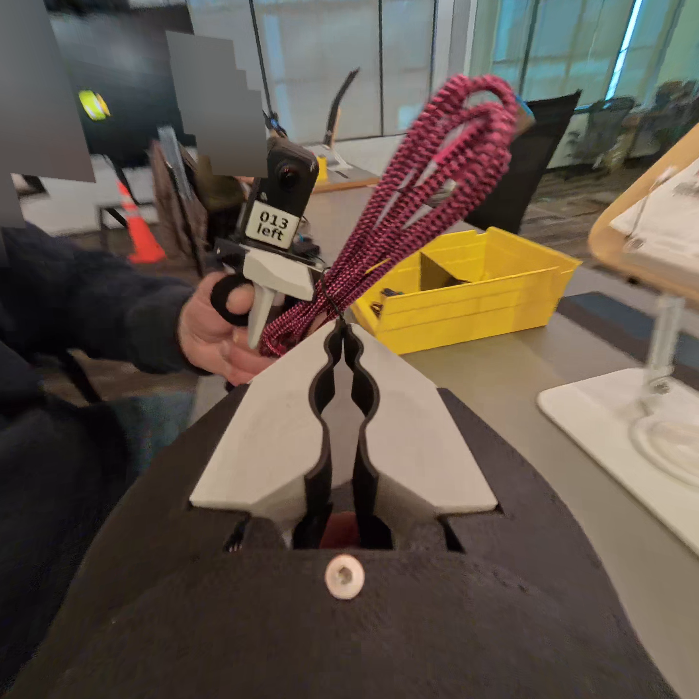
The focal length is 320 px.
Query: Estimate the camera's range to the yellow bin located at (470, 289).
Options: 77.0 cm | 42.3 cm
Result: 42.3 cm
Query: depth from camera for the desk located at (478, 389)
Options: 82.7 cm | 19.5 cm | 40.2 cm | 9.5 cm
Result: 40.2 cm
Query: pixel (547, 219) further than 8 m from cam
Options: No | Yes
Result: No
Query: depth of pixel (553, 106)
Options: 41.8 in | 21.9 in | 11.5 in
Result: 41.8 in
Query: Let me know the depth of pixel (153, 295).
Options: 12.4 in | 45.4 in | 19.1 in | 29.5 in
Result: 12.4 in
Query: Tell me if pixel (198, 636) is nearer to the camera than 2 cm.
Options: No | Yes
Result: No
